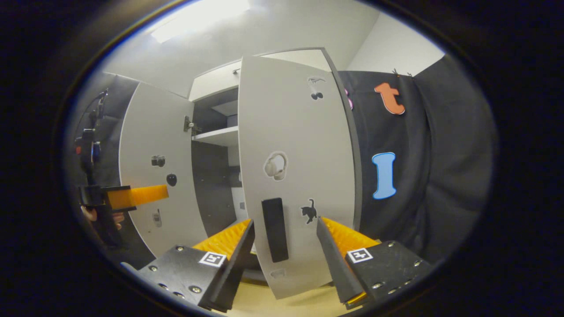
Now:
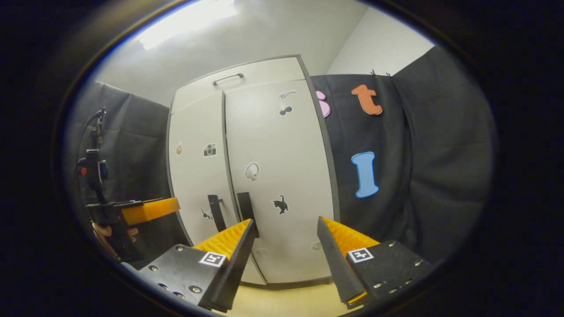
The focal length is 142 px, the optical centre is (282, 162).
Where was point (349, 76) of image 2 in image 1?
[371, 73]
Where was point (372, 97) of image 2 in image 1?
[395, 96]
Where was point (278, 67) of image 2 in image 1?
[302, 58]
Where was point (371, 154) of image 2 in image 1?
[391, 155]
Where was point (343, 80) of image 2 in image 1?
[365, 77]
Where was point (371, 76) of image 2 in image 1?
[393, 75]
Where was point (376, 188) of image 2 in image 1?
[393, 191]
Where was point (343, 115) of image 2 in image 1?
[365, 113]
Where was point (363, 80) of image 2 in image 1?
[386, 78]
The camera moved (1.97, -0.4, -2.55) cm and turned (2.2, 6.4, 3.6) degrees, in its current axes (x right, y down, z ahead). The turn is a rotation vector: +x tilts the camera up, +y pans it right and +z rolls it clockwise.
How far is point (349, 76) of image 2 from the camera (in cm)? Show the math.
Match in image 1: (371, 73)
Lens distortion: too large to triangulate
Depth by eye: about 87.5 cm
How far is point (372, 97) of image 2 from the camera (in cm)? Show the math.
Match in image 1: (395, 96)
Lens distortion: too large to triangulate
Depth by eye: about 79.4 cm
